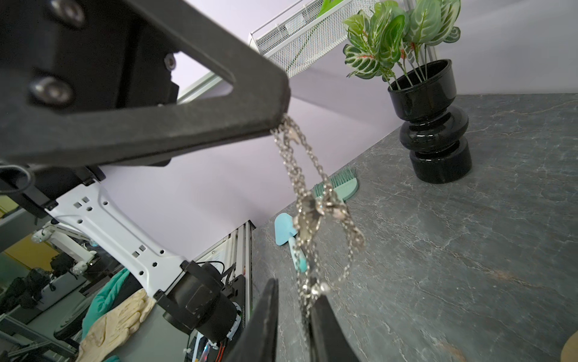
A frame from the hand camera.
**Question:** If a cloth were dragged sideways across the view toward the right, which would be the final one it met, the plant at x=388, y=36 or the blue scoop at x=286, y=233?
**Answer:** the plant

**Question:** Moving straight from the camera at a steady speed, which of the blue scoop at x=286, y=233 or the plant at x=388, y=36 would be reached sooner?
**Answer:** the plant

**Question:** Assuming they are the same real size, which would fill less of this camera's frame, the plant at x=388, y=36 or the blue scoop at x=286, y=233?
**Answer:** the blue scoop

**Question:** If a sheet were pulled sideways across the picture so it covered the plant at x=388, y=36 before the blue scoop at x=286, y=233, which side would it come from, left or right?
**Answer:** right

